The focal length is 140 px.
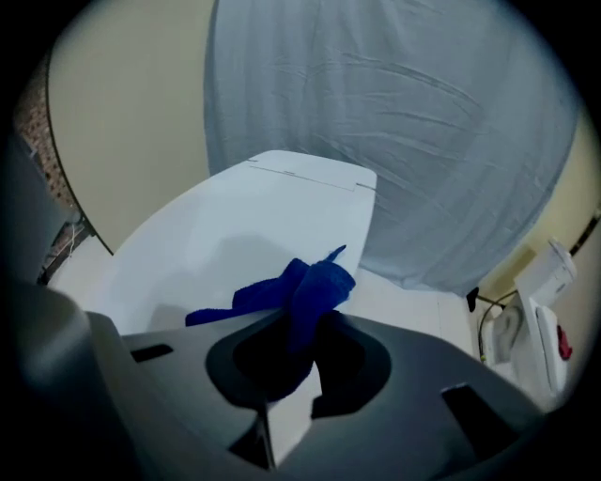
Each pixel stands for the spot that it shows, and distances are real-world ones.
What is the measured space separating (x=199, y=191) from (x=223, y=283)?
0.260 meters

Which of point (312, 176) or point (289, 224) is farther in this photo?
point (312, 176)

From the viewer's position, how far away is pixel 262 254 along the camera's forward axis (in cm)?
18.3

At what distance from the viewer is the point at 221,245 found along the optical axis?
0.189 m

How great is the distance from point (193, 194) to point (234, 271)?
0.803 ft

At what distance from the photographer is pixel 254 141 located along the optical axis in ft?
2.050

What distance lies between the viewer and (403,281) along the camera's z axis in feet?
2.108

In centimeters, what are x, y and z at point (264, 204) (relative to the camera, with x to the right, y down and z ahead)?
(-7.0, -6.1, 25.6)

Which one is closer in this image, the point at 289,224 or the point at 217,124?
the point at 289,224

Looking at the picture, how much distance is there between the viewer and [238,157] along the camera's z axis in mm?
728

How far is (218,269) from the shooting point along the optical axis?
0.164 metres

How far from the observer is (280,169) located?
0.363m

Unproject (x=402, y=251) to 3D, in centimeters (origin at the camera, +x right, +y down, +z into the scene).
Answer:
(45.7, 6.5, 56.5)

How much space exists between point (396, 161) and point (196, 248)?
0.601 m

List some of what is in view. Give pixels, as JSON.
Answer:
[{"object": "dark blue cloth", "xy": [305, 292]}]

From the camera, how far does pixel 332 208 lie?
255 mm

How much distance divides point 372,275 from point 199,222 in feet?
2.550

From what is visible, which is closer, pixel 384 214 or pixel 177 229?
pixel 177 229
